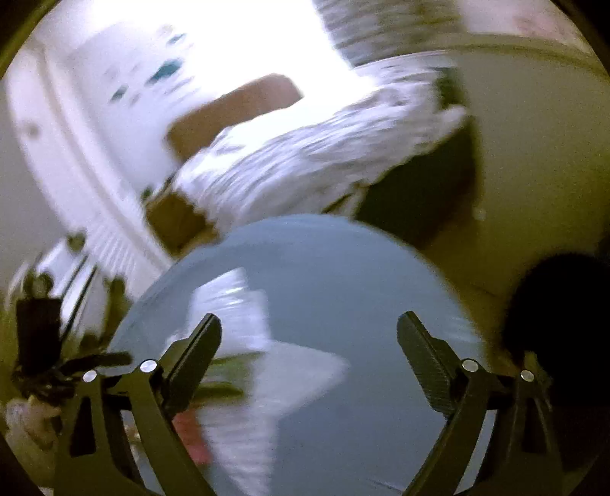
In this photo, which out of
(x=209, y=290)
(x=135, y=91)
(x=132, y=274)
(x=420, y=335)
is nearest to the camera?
(x=420, y=335)

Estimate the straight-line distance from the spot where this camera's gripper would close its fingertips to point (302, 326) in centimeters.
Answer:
8.7

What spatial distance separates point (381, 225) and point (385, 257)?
0.484m

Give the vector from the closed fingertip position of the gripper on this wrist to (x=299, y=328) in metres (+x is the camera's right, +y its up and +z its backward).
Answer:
(-0.008, -0.031, -0.081)

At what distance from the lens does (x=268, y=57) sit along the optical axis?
200.7 cm

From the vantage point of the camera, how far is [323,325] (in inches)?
7.92

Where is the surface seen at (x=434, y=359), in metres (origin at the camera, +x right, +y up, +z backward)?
(0.045, -0.037, -0.069)

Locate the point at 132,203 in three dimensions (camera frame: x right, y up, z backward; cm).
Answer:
(-155.1, 45.7, -164.9)

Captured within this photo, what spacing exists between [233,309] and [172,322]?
0.122 metres

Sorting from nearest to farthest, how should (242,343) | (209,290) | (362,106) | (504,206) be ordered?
(242,343) → (209,290) → (504,206) → (362,106)

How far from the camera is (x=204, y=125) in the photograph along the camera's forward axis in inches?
77.89

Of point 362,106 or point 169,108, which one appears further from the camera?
point 169,108

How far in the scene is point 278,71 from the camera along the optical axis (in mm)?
2139

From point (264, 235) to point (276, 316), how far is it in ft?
0.487

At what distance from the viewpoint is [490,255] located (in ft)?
1.769

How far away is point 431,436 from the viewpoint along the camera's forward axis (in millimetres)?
99

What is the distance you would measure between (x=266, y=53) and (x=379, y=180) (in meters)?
2.599

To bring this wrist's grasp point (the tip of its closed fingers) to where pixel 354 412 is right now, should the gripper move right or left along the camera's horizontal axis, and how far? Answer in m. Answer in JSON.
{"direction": "right", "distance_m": 0.031}

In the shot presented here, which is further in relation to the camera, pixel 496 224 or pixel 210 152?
pixel 210 152

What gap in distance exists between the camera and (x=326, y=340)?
189 mm

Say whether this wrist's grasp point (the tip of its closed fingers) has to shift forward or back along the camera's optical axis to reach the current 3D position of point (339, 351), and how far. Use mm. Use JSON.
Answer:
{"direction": "forward", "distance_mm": 47}

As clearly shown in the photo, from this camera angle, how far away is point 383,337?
0.168 metres

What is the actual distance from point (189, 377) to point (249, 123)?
2.442m

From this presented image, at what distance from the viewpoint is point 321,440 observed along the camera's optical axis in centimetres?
12.8

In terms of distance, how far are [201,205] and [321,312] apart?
62.34 inches

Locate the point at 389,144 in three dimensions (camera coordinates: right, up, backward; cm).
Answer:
(25.8, 34.7, -66.0)

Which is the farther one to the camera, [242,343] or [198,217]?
[198,217]
